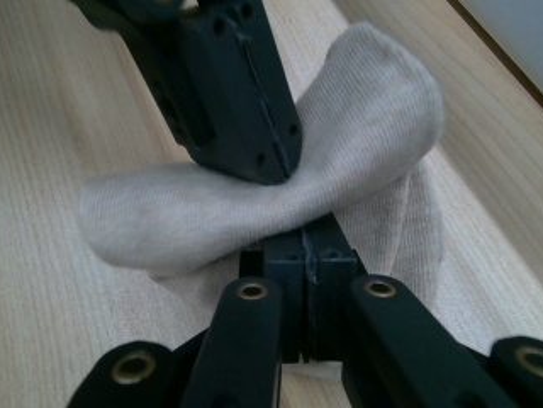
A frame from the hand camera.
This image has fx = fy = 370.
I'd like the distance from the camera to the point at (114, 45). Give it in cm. About 14.8 cm
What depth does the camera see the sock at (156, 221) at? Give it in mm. About 75 mm
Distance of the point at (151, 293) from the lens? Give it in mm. About 114 mm
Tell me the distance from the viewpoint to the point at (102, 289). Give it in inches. About 4.5 in
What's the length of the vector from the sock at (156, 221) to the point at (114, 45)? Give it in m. About 0.108 m
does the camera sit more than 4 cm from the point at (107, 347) Yes
